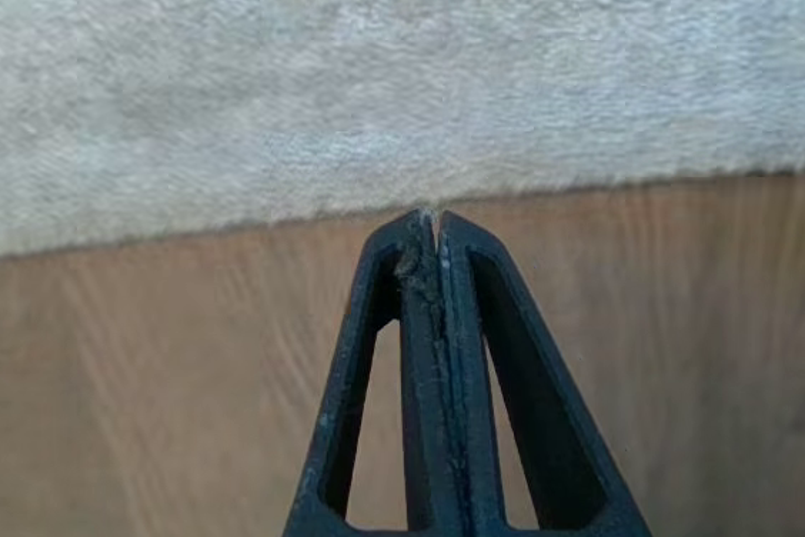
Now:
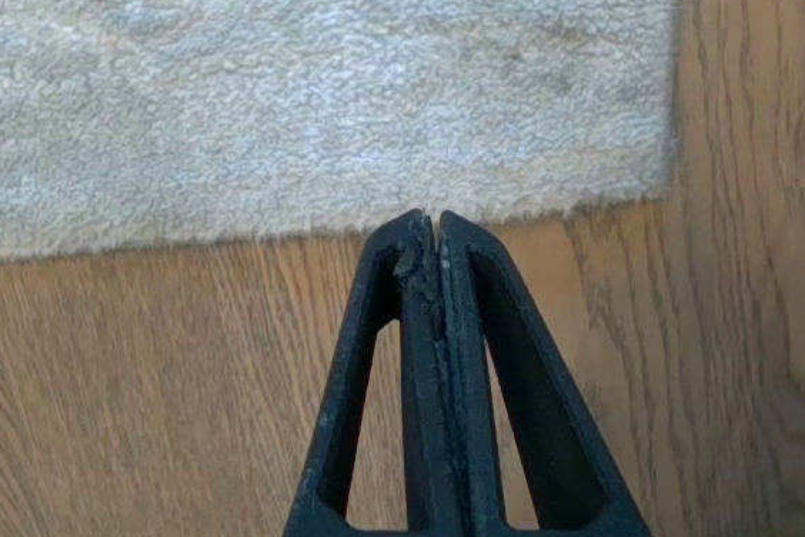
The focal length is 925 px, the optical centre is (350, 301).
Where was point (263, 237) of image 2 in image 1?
[619, 183]
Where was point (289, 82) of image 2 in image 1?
[666, 16]
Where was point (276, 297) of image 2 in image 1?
[611, 249]
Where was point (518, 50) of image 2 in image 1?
out of view
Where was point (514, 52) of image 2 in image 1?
out of view
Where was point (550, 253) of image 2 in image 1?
out of view
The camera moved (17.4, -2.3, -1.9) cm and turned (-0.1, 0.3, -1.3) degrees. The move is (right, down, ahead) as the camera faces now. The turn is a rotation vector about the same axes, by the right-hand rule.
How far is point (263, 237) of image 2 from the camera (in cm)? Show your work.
In image 1: (619, 183)
Lens distortion: small
Corrected for the turn = (619, 183) rotated by (0.1, -0.3, 1.3) degrees = (616, 188)
Disparity in x = 616 - 263 = 353 px
Pixels from centre = 616 - 350 = 266 px
Depth = (focal length * move right - pixels from centre * move ahead) / disparity = (925 * 17.4 - 266 * (-1.9)) / 353 = (16095 - (-505.4)) / 353 = 16600.4 / 353 = 47.0 cm
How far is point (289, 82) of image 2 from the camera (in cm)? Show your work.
In image 1: (666, 16)
Lens distortion: small
Corrected for the turn = (666, 16) rotated by (0.1, -0.3, 1.3) degrees = (667, 22)
Disparity in x = 667 - 289 = 378 px
Pixels from centre = 667 - 350 = 317 px
Depth = (focal length * move right - pixels from centre * move ahead) / disparity = (925 * 17.4 - 317 * (-1.9)) / 378 = (16095 - (-602.3)) / 378 = 16697.3 / 378 = 44.2 cm
